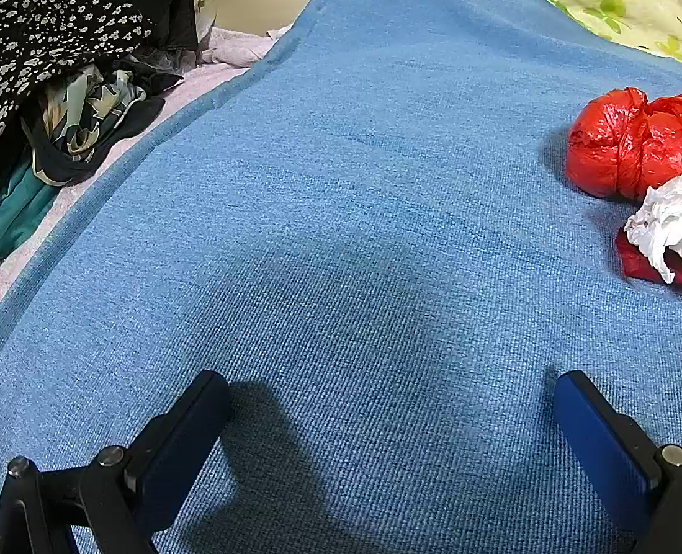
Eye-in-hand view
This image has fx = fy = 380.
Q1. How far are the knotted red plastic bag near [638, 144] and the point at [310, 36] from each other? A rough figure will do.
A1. The 3D distance between the knotted red plastic bag near [638, 144] and the point at [310, 36] comes to 35 cm.

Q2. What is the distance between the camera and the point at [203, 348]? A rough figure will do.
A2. From where the picture was taken, the point at [203, 348] is about 13 cm away.

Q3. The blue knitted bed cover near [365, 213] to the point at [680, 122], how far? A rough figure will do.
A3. The vector from the blue knitted bed cover near [365, 213] to the point at [680, 122] has a length of 16 cm.

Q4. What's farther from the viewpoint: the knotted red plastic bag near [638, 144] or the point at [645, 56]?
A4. In terms of distance to the camera, between the knotted red plastic bag near [638, 144] and the point at [645, 56] the larger belongs to the point at [645, 56].

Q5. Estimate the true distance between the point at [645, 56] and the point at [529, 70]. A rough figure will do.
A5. Measured point to point, the point at [645, 56] and the point at [529, 70] are 26 cm apart.

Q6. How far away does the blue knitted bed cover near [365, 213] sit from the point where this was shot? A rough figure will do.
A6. Looking through the camera, the blue knitted bed cover near [365, 213] is about 16 cm away.

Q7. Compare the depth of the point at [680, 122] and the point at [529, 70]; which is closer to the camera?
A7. When the point at [680, 122] and the point at [529, 70] are compared by distance to the camera, the closer is the point at [680, 122].

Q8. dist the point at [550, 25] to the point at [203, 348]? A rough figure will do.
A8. Straight-line distance, the point at [550, 25] to the point at [203, 348]: 46 cm.

